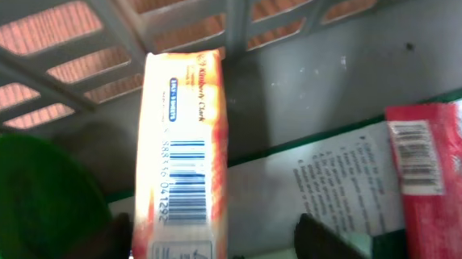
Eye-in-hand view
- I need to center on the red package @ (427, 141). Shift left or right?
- Right
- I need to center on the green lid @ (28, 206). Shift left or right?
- Left
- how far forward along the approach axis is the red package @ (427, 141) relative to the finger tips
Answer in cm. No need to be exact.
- 3 centimetres
